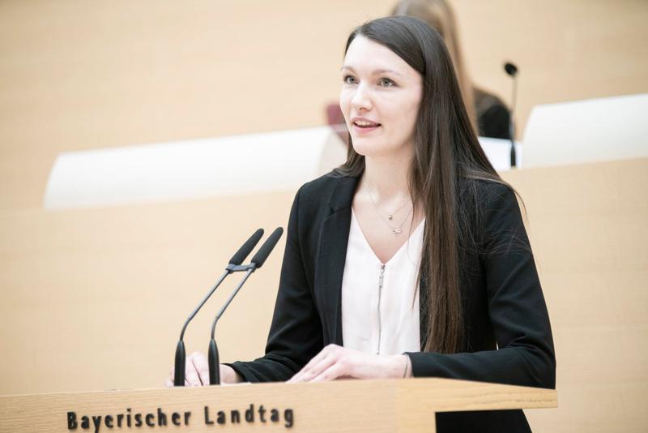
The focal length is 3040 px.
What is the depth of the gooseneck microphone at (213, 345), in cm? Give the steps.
Edge pixels: (275, 228), (211, 384)
Actual size parallel to the image plane ≈ 24.0 cm
Size in pixels = √((275 - 211)² + (384 - 228)²) = 169 px
Distance = focal length · actual size / size in pixels = 3040 · 24.0 / 169 = 431.7 cm
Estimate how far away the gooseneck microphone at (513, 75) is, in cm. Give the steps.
Edge pixels: (509, 60), (516, 165)
Actual size parallel to the image plane ≈ 18.0 cm
Size in pixels = √((516 - 509)² + (165 - 60)²) = 105 px
Distance = focal length · actual size / size in pixels = 3040 · 18.0 / 105 = 521.1 cm
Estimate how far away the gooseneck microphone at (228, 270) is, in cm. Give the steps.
Edge pixels: (258, 228), (173, 384)
Actual size parallel to the image plane ≈ 25.4 cm
Size in pixels = √((258 - 173)² + (384 - 228)²) = 178 px
Distance = focal length · actual size / size in pixels = 3040 · 25.4 / 178 = 433.8 cm
